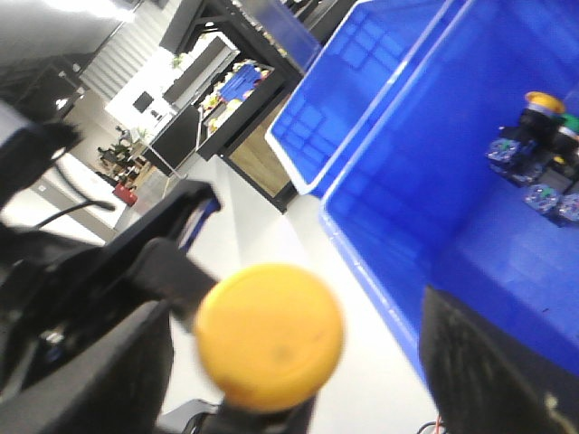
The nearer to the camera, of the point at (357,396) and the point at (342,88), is the point at (342,88).
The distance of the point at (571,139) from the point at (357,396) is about 1.292 meters.
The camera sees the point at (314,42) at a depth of 0.930 meters.
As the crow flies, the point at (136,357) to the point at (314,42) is 0.920 meters.
